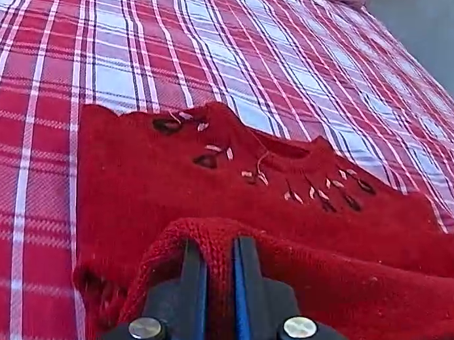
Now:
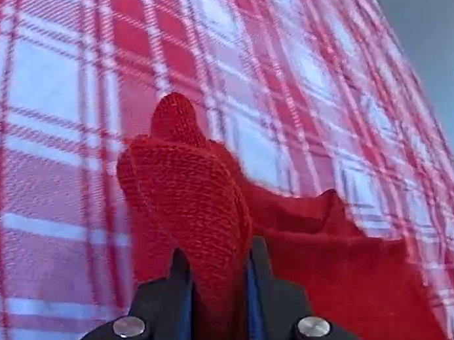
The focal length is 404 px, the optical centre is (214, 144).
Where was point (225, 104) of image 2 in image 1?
[226, 92]
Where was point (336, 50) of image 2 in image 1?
[333, 66]
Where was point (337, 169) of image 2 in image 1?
[327, 130]
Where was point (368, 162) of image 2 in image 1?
[362, 129]
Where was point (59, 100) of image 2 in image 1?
[122, 88]
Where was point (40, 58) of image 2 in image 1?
[110, 72]
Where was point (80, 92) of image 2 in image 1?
[134, 85]
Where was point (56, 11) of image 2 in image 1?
[115, 54]
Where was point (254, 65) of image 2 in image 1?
[252, 75]
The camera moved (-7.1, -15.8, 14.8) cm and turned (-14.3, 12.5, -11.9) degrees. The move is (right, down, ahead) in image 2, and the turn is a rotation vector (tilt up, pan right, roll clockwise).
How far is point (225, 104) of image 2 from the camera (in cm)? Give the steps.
In image 1: (226, 92)
Lens distortion: small
With the camera's turn undone = (226, 92) rotated by (14.3, -12.5, 11.9) degrees = (158, -23)
Disparity in y = -23 - 104 = -127 px
Pixels from centre = -23 - 144 = -167 px
Depth = (focal length * move down - pixels from centre * move ahead) / disparity = (404 * (-15.8) - (-167) * 14.8) / (-127) = (-6383.2 - (-2471.6)) / (-127) = -3911.6 / (-127) = 30.8 cm
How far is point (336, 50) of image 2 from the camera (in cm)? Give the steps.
In image 1: (333, 66)
Lens distortion: too large to triangulate
Estimated depth: about 58.8 cm
